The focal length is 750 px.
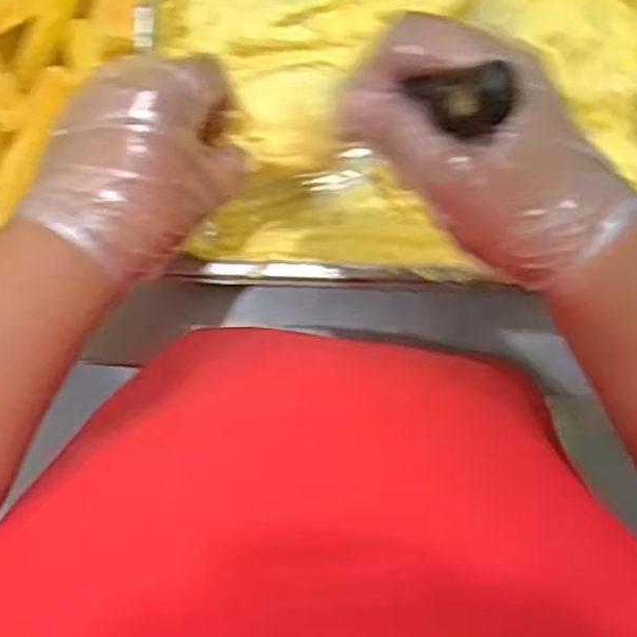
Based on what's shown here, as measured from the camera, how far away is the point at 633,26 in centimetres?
50.0

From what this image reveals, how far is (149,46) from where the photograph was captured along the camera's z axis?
1.405 ft

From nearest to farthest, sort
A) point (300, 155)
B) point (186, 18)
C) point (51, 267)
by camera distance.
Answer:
point (51, 267), point (300, 155), point (186, 18)

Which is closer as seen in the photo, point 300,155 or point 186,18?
point 300,155

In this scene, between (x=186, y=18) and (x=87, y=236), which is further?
(x=186, y=18)

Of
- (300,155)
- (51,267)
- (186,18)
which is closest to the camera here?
(51,267)

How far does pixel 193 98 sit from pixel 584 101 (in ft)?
0.875

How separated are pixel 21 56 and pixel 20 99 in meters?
0.034

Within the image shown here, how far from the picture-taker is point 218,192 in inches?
14.62

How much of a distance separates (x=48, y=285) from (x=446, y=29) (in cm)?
19.5

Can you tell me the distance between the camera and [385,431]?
0.297 metres

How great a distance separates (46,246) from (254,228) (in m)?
0.187

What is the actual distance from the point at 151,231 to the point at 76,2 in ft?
0.602

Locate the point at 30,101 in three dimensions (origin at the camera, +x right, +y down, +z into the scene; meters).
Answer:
(-0.176, -0.131, 0.441)

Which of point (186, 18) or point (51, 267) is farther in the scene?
point (186, 18)

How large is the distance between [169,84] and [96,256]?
0.285 feet

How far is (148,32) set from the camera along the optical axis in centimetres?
42.6

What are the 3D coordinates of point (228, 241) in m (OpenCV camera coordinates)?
(-0.061, -0.049, 0.483)

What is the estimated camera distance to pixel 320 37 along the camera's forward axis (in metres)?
0.496

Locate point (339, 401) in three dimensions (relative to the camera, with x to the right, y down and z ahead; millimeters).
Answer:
(7, 36, 325)

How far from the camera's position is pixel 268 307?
0.499 m

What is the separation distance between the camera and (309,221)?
48.7cm

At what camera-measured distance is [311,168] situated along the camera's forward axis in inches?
16.69
